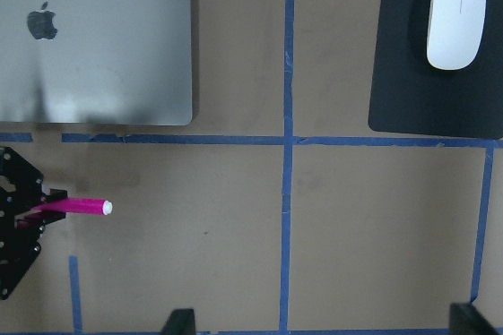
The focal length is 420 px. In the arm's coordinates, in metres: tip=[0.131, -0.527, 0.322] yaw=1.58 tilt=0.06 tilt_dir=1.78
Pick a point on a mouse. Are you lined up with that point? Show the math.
Mouse: at (457, 12)
Where the gripper would land: (284, 187)
Offset right in the image: about 0.185 m
Offset up in the image: about 0.186 m
Image right, in the arm's axes = (cos(yaw), sin(yaw)) = (cos(1.58), sin(1.58)) = (-0.009, 1.000)
Image up, in the arm's axes = (-sin(yaw), cos(yaw)) = (-1.000, -0.009)
Move = offset right * image right + offset up * image up = 0.185 * (-0.009, 1.000) + 0.186 * (-1.000, -0.009) = (-0.188, 0.183) m
Goal = tip + move = (0.131, -0.527) + (-0.188, 0.183) = (-0.057, -0.344) m
Distance to move = sqrt((-0.188)^2 + 0.183^2) = 0.262 m
Lined up (within 0.02 m)? 0.262 >= 0.02, so no
